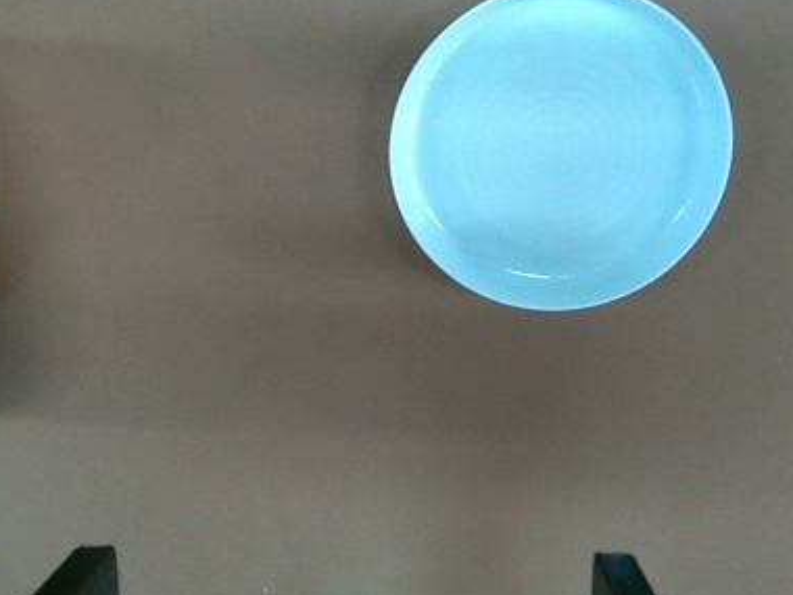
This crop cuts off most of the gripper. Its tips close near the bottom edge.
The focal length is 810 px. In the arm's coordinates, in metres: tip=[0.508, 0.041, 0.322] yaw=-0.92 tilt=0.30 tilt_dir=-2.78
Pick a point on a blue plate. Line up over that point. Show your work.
Blue plate: at (560, 147)
Where the gripper would land: (439, 158)
Offset right in the picture ≈ 0.067 m
Offset up in the picture ≈ 0.007 m
Picture right, in the arm's axes = (cos(yaw), sin(yaw)) = (cos(-0.92), sin(-0.92)) = (0.606, -0.796)
Picture up, in the arm's axes = (-sin(yaw), cos(yaw)) = (0.796, 0.606)
Move = offset right * picture right + offset up * picture up = 0.067 * (0.606, -0.796) + 0.007 * (0.796, 0.606) = (0.046, -0.049) m
Goal = tip + move = (0.508, 0.041) + (0.046, -0.049) = (0.554, -0.008) m
Distance to move = sqrt(0.046^2 + (-0.049)^2) = 0.067 m
Lined up before moving (within 0.02 m)? 0.067 >= 0.02, so no
